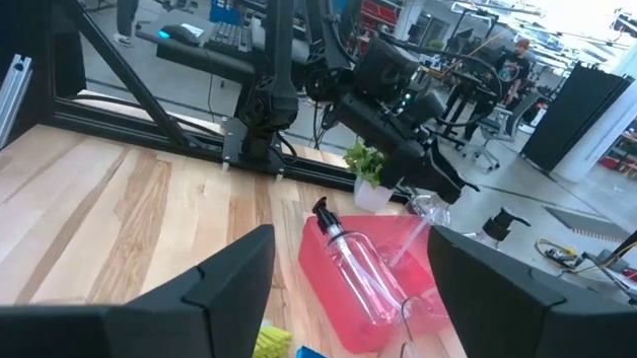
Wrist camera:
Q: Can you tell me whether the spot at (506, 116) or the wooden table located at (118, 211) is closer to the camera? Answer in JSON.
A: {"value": "wooden table located at (118, 211)"}
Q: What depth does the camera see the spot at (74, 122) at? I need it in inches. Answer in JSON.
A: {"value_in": 23}
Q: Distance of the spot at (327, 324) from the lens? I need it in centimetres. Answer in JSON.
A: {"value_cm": 43}
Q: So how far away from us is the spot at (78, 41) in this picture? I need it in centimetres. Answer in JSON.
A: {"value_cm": 58}
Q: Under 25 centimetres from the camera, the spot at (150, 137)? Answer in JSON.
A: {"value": false}
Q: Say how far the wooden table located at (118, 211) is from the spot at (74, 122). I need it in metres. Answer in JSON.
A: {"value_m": 0.23}
